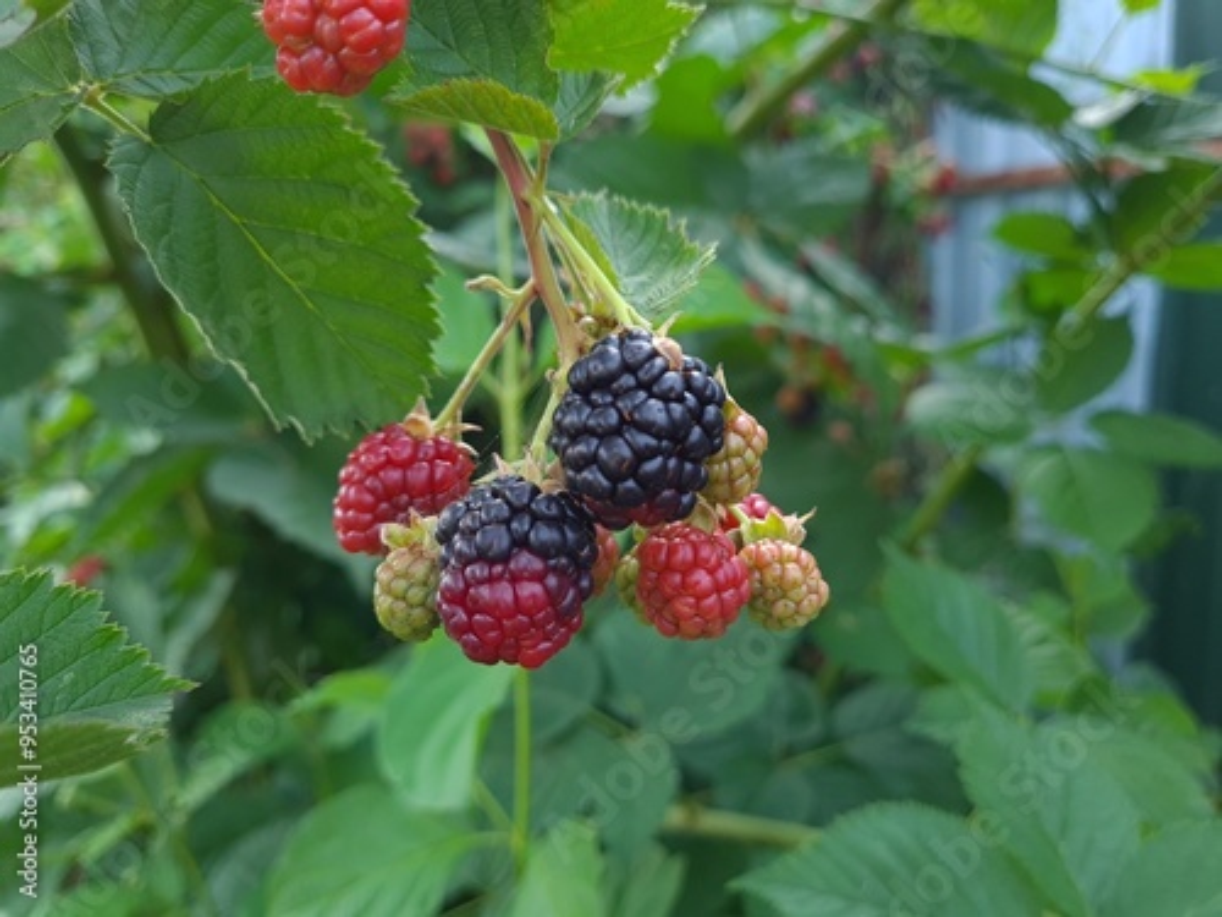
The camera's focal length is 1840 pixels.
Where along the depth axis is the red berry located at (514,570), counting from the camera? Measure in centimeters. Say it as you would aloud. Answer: Twenty-three centimetres.
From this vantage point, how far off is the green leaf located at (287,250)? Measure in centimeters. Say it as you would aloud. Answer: Twenty-five centimetres.
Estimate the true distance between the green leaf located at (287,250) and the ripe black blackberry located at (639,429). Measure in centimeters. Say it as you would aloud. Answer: Six centimetres.
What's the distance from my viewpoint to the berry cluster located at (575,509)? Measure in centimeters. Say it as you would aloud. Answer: Twenty-five centimetres.
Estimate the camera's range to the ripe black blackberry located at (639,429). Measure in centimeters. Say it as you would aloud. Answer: Twenty-three centimetres.
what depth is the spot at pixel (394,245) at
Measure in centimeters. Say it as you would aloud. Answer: Twenty-five centimetres.
